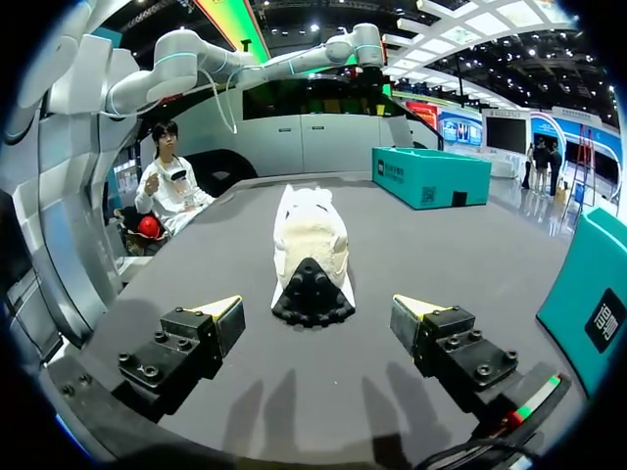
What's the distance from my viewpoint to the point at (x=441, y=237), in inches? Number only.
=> 13.9
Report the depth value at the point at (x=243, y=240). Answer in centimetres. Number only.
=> 39.9
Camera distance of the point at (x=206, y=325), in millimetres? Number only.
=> 72
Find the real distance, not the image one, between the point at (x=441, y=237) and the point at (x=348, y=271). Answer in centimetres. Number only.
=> 21.1
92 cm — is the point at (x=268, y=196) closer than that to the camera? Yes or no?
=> Yes.
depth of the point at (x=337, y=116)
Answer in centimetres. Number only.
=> 238.0
